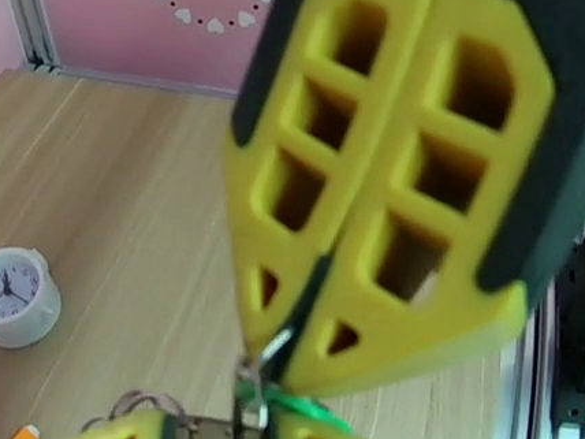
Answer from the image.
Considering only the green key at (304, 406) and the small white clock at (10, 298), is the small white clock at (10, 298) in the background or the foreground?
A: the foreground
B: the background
B
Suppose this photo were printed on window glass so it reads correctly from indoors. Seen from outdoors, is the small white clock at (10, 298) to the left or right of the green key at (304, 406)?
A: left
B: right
B
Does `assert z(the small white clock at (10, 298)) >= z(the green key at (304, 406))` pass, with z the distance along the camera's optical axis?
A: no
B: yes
B
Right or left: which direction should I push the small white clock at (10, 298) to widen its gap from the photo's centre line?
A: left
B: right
A
